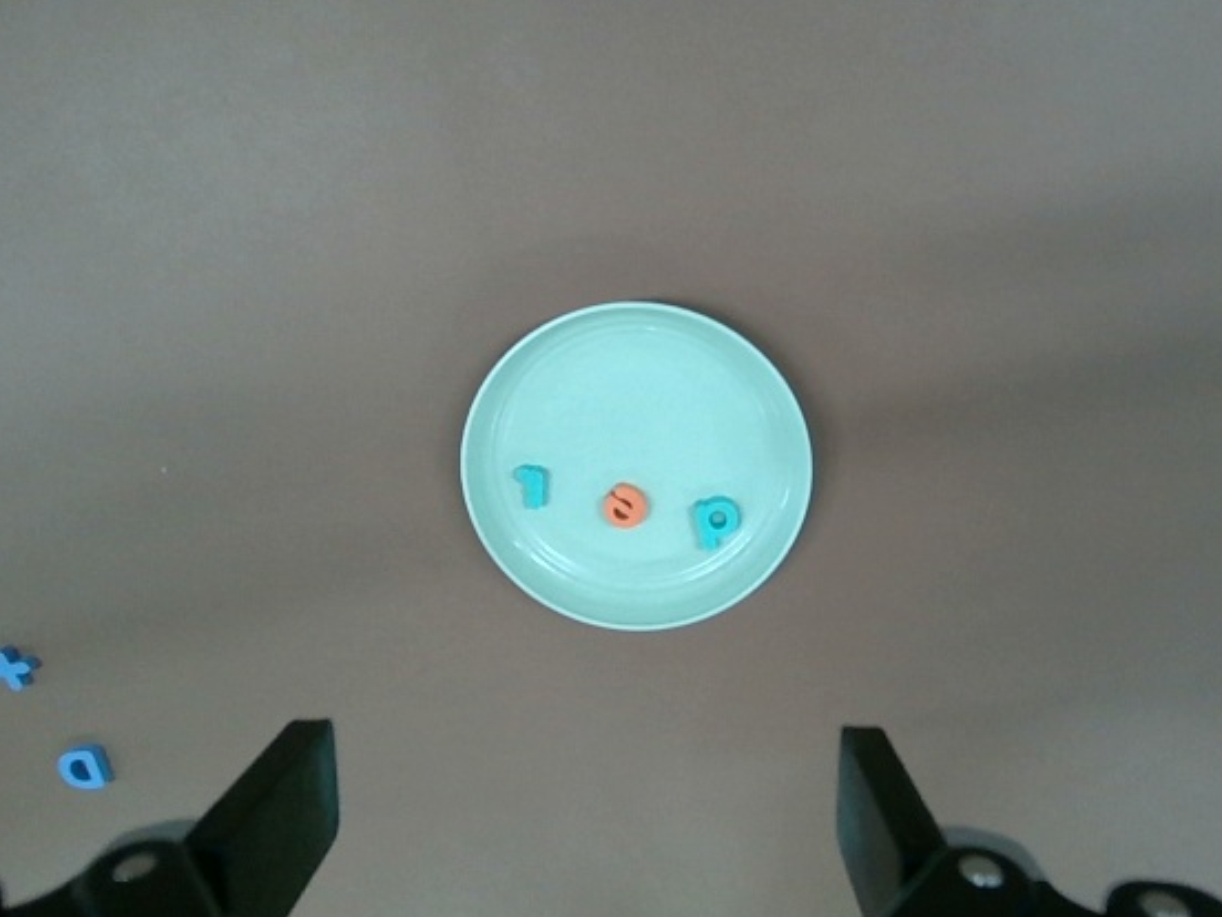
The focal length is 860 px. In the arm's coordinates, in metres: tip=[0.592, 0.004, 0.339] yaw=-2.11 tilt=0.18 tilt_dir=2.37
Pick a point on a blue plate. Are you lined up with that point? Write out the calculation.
Blue plate: pixel (625, 397)
Going straight down, the gripper lands at: (651, 366)
Gap right in the image ≈ -0.016 m
Gap up in the image ≈ -0.019 m
Image right, in the arm's axes = (cos(yaw), sin(yaw)) = (cos(-2.11), sin(-2.11)) = (-0.513, -0.858)
Image up, in the arm's axes = (-sin(yaw), cos(yaw)) = (0.858, -0.513)
Move = gap right × image right + gap up × image up = -0.016 × (-0.513, -0.858) + (-0.019) × (0.858, -0.513) = (-0.008, 0.023) m
New position = tip + move = (0.592, 0.004) + (-0.008, 0.023) = (0.584, 0.027) m
Length of the move = √((-0.008)² + 0.023²) = 0.024 m
Lined up (within 0.02 m)? 0.024 ≥ 0.02, so no
